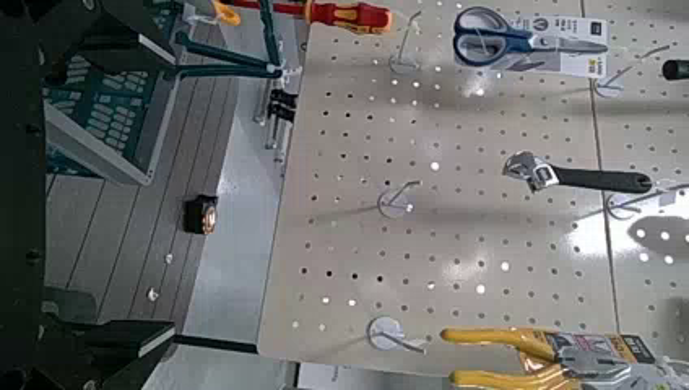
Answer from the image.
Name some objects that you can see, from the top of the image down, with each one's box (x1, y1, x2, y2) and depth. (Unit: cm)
- white pegboard: [258, 0, 616, 375], 41.6 cm
- white pegboard: [585, 0, 689, 359], 46.2 cm
- teal plastic crate: [44, 0, 182, 177], 35.5 cm
- blue scissors: [453, 6, 608, 67], 39.5 cm
- metal pegboard hook: [390, 10, 422, 75], 47.9 cm
- metal pegboard hook: [595, 46, 670, 98], 47.9 cm
- small black object: [552, 166, 653, 193], 34.5 cm
- metal pegboard hook: [603, 179, 689, 221], 42.9 cm
- metal pegboard hook: [377, 180, 422, 218], 42.1 cm
- small black object: [184, 195, 218, 236], 78.0 cm
- metal pegboard hook: [367, 317, 426, 354], 36.9 cm
- yellow-handled pliers: [440, 328, 629, 390], 28.8 cm

